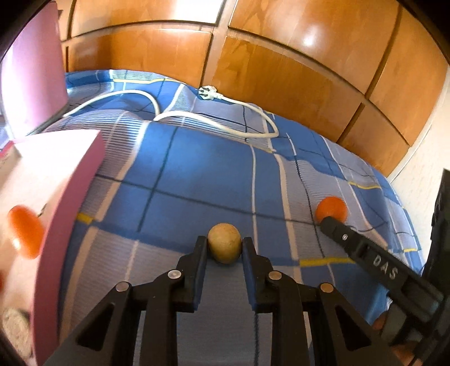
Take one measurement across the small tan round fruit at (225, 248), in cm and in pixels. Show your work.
Physical span ≈ 3.0 cm
Edge pixels: (222, 222), (227, 265)
Span in pixels = √((227 - 222)² + (265 - 222)²) = 43 px
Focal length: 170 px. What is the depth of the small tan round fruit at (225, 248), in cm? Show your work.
Depth = focal length × physical span / span in pixels = 170 × 3.0 / 43 = 11.9 cm
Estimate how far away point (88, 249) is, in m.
0.094
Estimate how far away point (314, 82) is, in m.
0.284
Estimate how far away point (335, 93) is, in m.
0.294
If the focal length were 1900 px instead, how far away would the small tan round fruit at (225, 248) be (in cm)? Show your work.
Depth = focal length × physical span / span in pixels = 1900 × 3.0 / 43 = 132.6 cm
